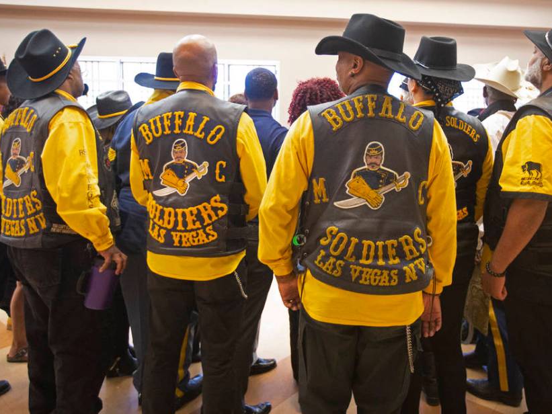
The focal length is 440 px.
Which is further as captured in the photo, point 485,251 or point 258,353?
point 258,353

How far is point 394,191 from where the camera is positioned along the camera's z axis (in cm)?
135

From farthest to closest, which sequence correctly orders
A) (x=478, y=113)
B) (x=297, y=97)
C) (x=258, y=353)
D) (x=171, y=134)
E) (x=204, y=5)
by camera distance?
(x=204, y=5), (x=478, y=113), (x=258, y=353), (x=297, y=97), (x=171, y=134)

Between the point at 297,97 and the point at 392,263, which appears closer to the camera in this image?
the point at 392,263

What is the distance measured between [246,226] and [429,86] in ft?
3.19

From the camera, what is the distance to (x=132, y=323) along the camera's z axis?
2355 millimetres

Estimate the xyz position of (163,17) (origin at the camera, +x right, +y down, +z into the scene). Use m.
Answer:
(-1.57, -2.66, 6.29)

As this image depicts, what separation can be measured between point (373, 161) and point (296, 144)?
9.7 inches

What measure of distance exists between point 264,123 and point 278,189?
3.05 ft

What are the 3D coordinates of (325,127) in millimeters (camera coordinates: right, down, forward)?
(153, -247, 1372)

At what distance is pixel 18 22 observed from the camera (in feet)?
20.1

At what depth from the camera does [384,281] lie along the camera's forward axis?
135 cm

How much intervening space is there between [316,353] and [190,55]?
48.8 inches

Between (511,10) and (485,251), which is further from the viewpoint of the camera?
(511,10)

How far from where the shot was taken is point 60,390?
1977mm

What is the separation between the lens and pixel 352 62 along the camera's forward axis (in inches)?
56.7

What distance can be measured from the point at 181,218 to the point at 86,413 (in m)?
1.03

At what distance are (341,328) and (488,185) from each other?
1035mm

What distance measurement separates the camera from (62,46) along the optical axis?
6.51 feet

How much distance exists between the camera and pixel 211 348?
6.02ft

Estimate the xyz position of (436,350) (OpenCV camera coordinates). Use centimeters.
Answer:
(71, 64, 195)

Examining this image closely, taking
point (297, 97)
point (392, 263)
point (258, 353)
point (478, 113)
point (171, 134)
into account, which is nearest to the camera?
point (392, 263)

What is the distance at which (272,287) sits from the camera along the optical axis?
4.79 m
